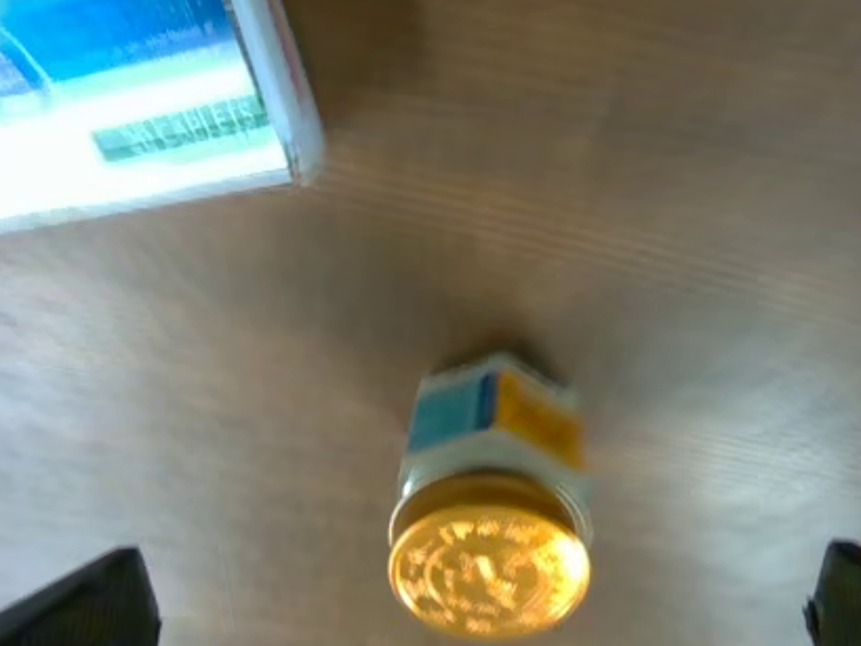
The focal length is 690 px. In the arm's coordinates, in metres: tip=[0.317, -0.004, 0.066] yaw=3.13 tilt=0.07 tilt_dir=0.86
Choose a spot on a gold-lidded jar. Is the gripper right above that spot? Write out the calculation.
Gold-lidded jar: at (491, 520)
Spot straight below the gripper: (503, 319)
Offset right in the image ≈ 0.000 m
Offset up in the image ≈ -0.015 m
Image right, in the arm's axes = (cos(yaw), sin(yaw)) = (cos(3.13), sin(3.13)) = (-1.000, 0.012)
Image up, in the arm's axes = (-sin(yaw), cos(yaw)) = (-0.012, -1.000)
Move = offset right * image right + offset up * image up = 0.000 * (-1.000, 0.012) + (-0.015) * (-0.012, -1.000) = (0.000, 0.015) m
Goal = tip + move = (0.317, -0.004) + (0.000, 0.015) = (0.317, 0.011) m
Distance to move = sqrt(0.000^2 + 0.015^2) = 0.015 m
Lined up (within 0.02 m)? 0.015 < 0.02, so yes
